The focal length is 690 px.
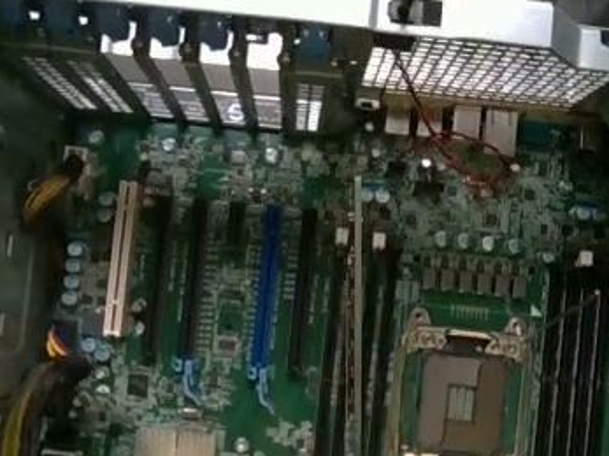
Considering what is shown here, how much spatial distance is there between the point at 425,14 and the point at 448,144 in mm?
152

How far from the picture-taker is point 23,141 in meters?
0.34

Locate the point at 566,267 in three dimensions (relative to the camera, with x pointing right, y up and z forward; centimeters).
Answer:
(14.8, -2.3, 39.0)

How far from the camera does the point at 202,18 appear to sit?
278 mm

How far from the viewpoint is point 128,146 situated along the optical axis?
1.308 feet

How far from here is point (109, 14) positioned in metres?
0.28

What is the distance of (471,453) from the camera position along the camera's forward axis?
0.38 metres

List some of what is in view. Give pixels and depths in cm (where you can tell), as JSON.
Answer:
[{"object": "cpu socket", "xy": [460, 399], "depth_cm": 38.7}, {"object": "ram", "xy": [357, 355]}]

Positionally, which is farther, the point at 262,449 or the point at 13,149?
the point at 262,449

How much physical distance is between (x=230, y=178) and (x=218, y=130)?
0.093 feet

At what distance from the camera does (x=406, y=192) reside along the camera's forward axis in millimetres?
400

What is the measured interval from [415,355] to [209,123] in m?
0.17

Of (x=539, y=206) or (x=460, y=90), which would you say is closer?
(x=460, y=90)

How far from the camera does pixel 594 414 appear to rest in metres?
0.39

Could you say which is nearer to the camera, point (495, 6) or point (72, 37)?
point (495, 6)

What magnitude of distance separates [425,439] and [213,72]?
22.9 cm

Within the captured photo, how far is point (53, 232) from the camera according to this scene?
1.255 feet

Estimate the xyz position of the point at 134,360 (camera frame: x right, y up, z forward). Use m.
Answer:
(-0.096, -0.075, 0.386)
